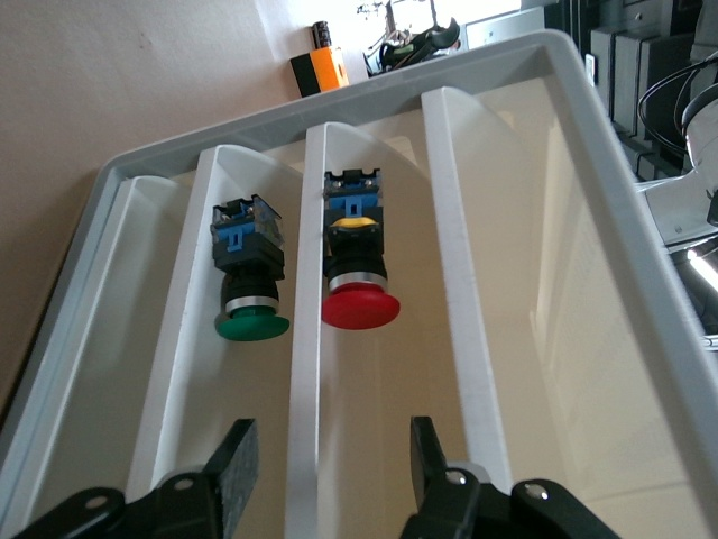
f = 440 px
Prompt: If I'm looking through this camera, how far away is the red button at 359,253?
Response: About 7.9 in from the camera.

Prompt: Quick one: depth of the green-capped button at 248,270?
Response: 9.2 in or so.

Prompt: Tell me the distance from the viewpoint to the spot at 43,492.
Response: About 7.6 in.

